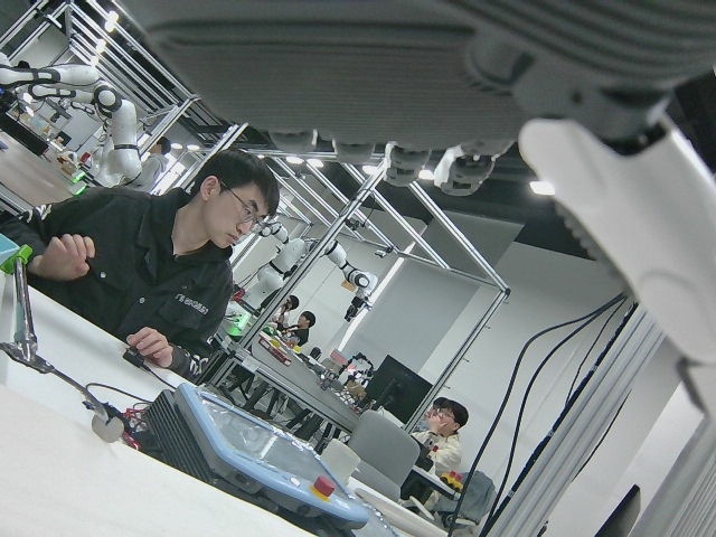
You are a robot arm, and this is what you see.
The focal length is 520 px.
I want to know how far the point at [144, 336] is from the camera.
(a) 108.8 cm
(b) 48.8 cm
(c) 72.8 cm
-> (a)
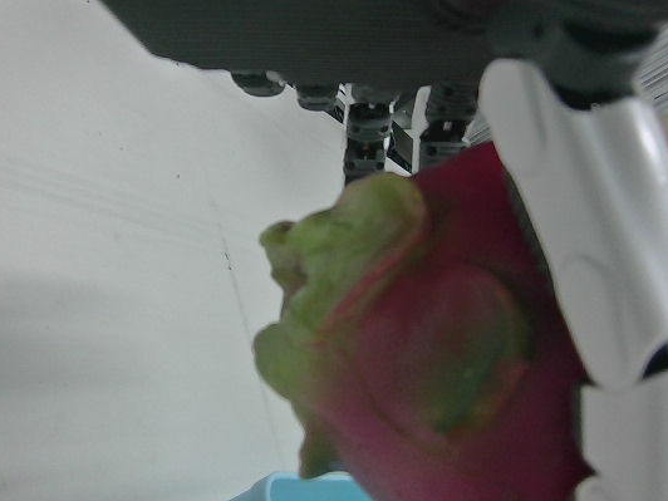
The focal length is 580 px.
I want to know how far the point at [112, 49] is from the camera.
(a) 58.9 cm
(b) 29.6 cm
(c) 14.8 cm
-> (a)
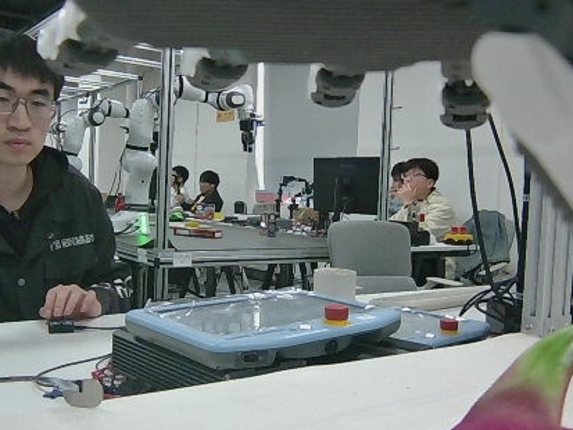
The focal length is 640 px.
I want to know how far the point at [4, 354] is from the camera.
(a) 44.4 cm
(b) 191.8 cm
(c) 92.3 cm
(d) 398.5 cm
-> (c)
